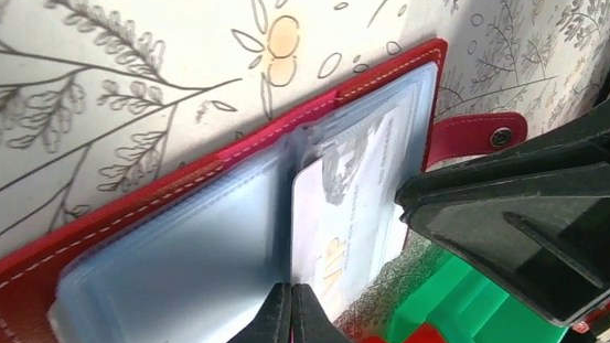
The dark red folding card holder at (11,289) is positioned to the gripper's left.
